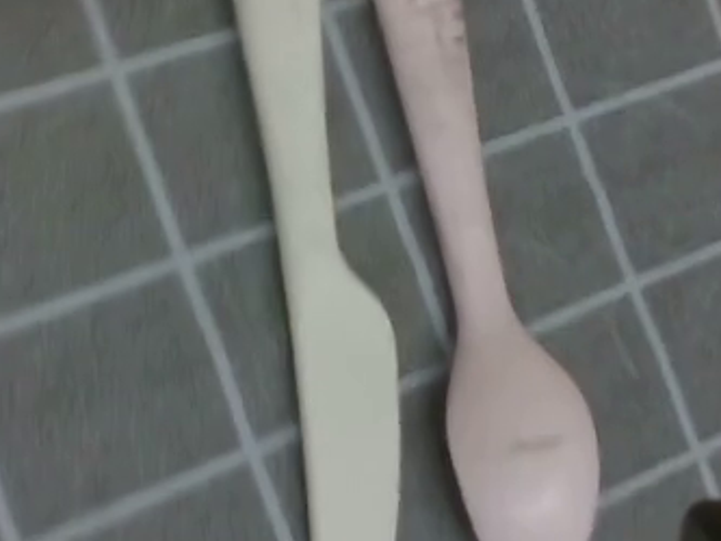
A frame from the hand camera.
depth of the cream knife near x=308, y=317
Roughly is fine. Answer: About 262 mm from the camera.
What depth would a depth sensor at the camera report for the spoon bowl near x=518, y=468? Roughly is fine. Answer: About 268 mm from the camera.
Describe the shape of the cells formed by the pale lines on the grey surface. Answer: Four-sided, like squares
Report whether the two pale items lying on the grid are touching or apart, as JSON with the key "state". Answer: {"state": "apart"}
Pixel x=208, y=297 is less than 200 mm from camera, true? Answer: no
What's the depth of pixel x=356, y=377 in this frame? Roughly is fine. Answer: Around 263 mm.
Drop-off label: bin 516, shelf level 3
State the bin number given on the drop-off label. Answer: Bin 516
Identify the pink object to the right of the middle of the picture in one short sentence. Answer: It is a pink spoon.
